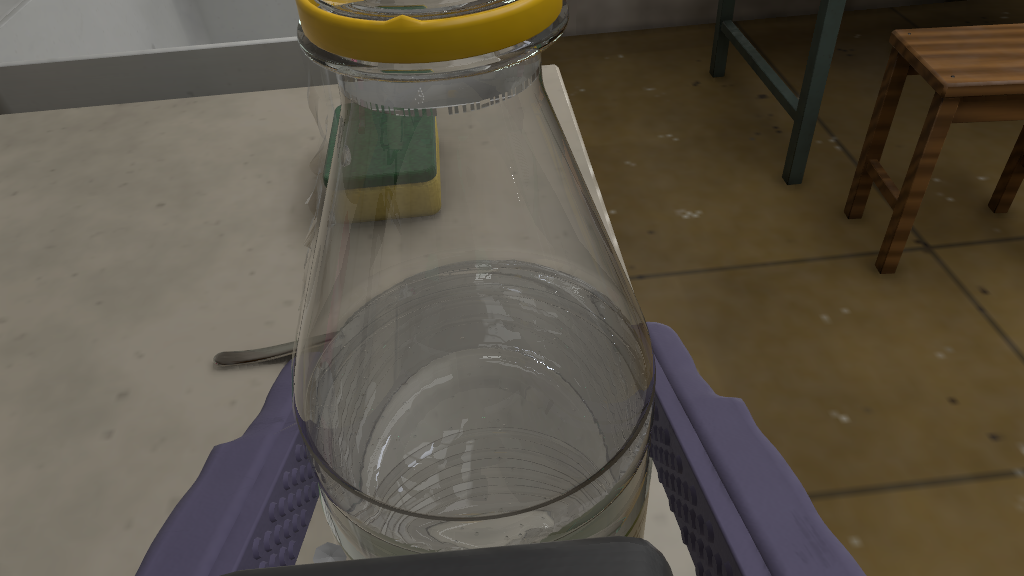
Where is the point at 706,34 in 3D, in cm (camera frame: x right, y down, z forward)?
(71.0, -92.5, 268.9)

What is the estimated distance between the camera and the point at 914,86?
7.568ft

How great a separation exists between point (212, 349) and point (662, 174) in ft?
5.796

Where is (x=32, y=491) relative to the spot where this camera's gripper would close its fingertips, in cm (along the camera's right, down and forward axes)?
(-19.2, 6.5, 13.7)

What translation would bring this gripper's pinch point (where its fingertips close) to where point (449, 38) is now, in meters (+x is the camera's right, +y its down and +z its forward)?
(0.000, -0.045, -0.091)

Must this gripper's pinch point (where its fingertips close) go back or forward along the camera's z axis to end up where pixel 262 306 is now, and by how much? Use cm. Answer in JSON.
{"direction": "forward", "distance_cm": 21.7}

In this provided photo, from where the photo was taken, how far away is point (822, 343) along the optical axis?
1.501m

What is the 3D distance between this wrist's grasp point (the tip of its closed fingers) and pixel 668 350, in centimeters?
4.3

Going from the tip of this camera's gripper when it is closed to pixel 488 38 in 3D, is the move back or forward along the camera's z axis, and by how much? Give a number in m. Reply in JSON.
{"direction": "back", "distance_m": 0.090}

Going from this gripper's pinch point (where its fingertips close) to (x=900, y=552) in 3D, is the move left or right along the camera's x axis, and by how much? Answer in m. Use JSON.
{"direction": "right", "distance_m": 0.616}

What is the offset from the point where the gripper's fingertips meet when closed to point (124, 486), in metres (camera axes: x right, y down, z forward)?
(-0.153, 0.063, 0.136)

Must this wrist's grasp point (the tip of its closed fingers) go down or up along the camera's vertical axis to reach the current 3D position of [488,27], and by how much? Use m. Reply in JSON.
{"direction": "up", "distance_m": 0.046}

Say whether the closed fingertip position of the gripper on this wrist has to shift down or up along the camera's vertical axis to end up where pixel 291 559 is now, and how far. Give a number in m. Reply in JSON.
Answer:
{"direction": "down", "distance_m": 0.025}

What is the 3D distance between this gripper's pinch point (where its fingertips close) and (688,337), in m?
1.419

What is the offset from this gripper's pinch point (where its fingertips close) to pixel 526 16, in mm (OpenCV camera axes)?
(8, -48, -88)

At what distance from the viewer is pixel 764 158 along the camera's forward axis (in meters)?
2.038

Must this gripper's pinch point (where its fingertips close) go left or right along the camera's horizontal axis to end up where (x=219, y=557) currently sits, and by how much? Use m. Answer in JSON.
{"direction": "left", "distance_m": 0.033}

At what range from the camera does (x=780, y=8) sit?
2752 mm

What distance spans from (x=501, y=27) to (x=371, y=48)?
0.045 ft
